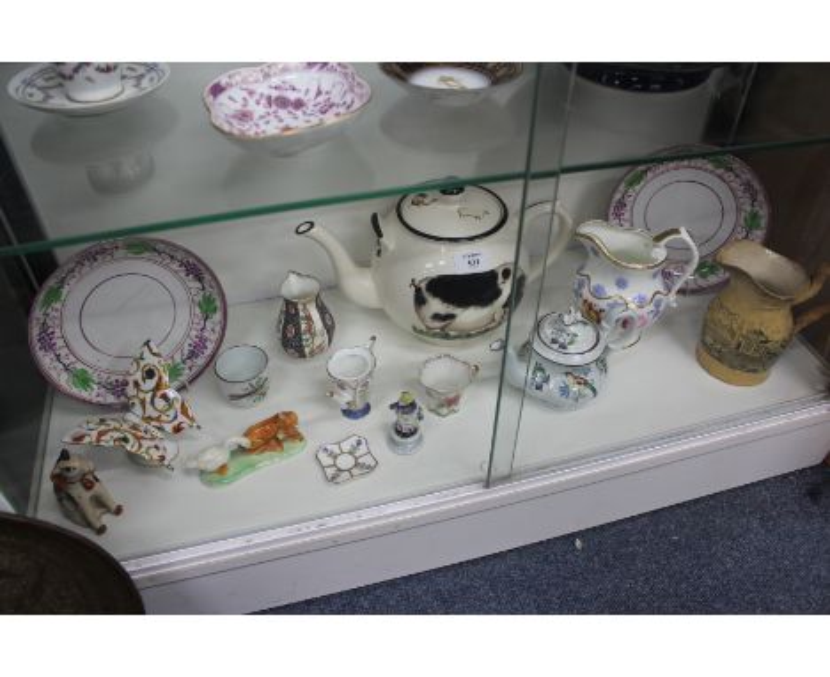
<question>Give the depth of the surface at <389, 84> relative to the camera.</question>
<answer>The distance from the camera to the surface at <389, 84> is 110.6 centimetres.</answer>
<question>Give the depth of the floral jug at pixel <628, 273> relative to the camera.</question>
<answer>From the lens, the floral jug at pixel <628, 273> is about 123.2 centimetres away.</answer>
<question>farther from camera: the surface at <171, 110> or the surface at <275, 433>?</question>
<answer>Of the surface at <171, 110> and the surface at <275, 433>, the more remote from the camera is the surface at <275, 433>.</answer>
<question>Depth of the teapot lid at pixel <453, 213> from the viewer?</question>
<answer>The picture puts the teapot lid at pixel <453, 213> at a depth of 118.4 centimetres.</answer>
